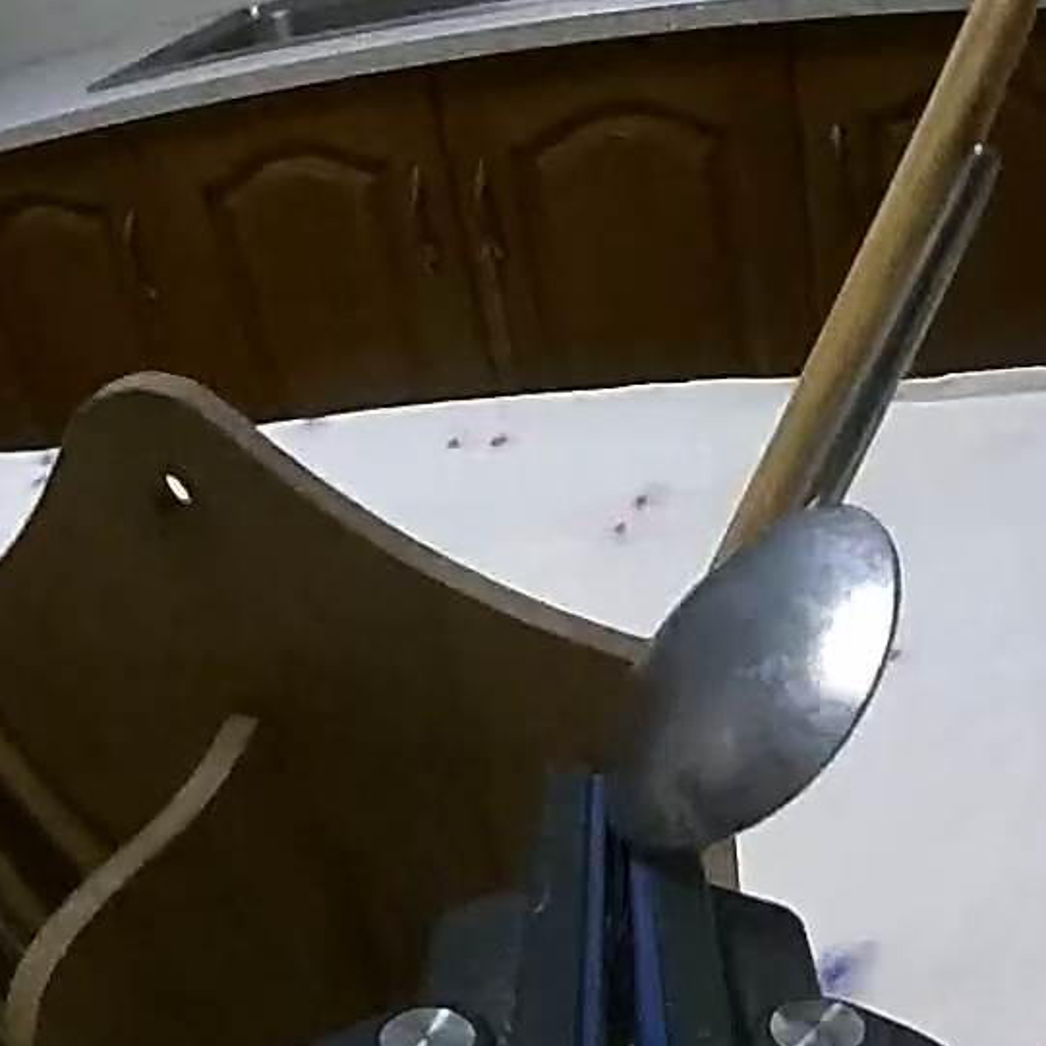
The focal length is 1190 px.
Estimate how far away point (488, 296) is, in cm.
116.5
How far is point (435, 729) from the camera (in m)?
0.155
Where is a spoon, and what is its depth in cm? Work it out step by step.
Position in the image: (760, 669)
Opposite edges: (656, 853), (854, 508)
Size in the image = sqrt((854 - 656)^2 + (853 - 508)^2) = 398 px
Actual size: about 3.5 cm
Depth = focal length * actual size / size in the image = 1190 * 3.5 / 398 = 10.5 cm
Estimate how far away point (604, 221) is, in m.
1.101
